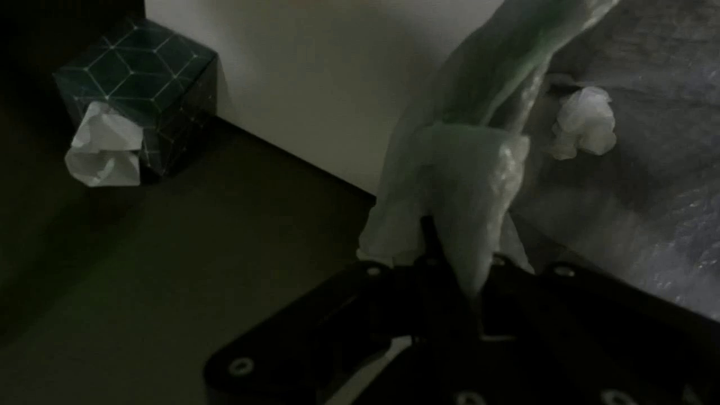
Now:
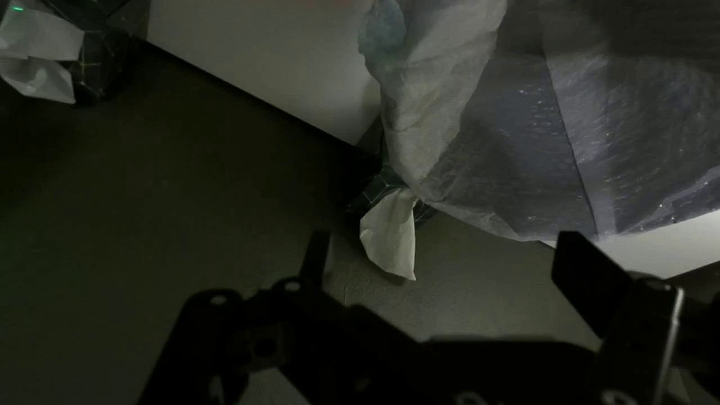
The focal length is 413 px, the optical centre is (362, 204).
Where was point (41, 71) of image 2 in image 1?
[111, 160]
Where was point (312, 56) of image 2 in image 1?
[360, 131]
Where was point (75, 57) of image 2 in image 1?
[139, 147]
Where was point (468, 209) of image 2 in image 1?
hidden
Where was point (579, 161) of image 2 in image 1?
hidden
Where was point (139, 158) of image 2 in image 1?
[191, 232]
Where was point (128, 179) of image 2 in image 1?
[177, 254]
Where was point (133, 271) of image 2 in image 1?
[166, 348]
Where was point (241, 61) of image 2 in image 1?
[295, 133]
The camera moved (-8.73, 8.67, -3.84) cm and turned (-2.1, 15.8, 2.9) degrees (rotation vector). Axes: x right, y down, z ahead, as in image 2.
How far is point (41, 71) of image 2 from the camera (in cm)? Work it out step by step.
Same point in image 1: (111, 160)
Lens distortion: small
Without the rotation = (111, 160) rotated by (2.1, -15.8, -2.9) degrees = (-87, 151)
Parallax in x = -87 - 41 = -128 px
Pixels from centre = -87 - 362 = -449 px
Depth = (focal length × move right - pixels from centre × move ahead) / parallax = (413 × (-8.73) - (-449) × (-3.84)) / (-128) = (-3605.49 - 1724.16) / (-128) = -5329.65 / (-128) = 41.6 cm
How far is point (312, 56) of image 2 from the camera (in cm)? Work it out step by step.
Same point in image 1: (360, 131)
Lens distortion: small
Without the rotation = (360, 131) rotated by (2.1, -15.8, -2.9) degrees = (238, 115)
Parallax in x = 238 - 312 = -74 px
Pixels from centre = 238 - 362 = -124 px
Depth = (focal length × move right - pixels from centre × move ahead) / parallax = (413 × (-8.73) - (-124) × (-3.84)) / (-74) = (-3605.49 - 476.16) / (-74) = -4081.65 / (-74) = 55.2 cm
